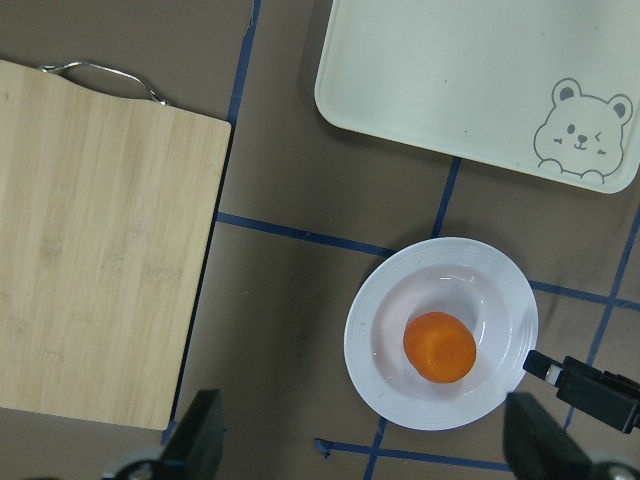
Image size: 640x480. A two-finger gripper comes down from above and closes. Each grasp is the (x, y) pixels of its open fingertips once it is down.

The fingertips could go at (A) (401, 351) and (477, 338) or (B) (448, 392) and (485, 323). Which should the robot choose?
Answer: A

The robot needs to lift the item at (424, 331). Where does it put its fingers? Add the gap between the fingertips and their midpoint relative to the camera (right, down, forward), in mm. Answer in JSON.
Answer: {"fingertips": [[408, 374], [469, 318]], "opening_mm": 90, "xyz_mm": [124, 116, 500]}

